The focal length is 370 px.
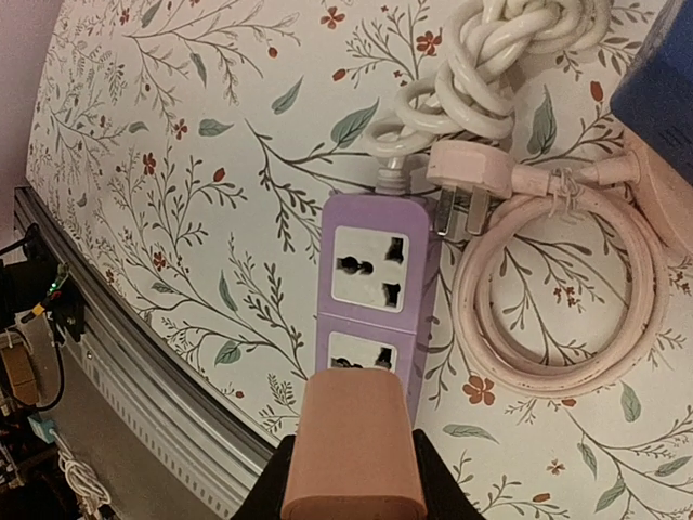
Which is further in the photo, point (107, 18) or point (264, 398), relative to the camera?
point (107, 18)

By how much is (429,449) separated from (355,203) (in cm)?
10.3

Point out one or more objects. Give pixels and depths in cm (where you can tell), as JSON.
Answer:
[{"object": "blue cube adapter", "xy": [663, 81]}, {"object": "pink plug", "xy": [470, 167], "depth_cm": 12.8}, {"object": "power strip", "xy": [377, 260], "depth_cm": 15.6}]

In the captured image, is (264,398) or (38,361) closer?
(264,398)

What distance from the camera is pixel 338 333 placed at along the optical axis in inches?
6.70

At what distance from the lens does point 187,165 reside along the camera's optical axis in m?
0.237

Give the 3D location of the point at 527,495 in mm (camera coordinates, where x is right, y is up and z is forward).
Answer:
(107, -141, 171)

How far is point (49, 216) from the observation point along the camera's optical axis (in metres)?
0.372

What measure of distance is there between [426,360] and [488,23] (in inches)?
6.11

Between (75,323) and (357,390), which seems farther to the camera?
(75,323)

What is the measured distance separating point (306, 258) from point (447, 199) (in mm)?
91

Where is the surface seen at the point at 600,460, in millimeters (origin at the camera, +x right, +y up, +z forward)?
(140, -112, 150)

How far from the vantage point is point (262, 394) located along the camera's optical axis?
0.242 meters

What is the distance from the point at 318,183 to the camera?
0.196 metres

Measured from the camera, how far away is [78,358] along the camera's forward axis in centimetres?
38.5

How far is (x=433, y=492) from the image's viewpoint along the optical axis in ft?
0.207

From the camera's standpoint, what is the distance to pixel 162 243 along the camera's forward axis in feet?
0.859

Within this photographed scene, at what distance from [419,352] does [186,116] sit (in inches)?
8.50
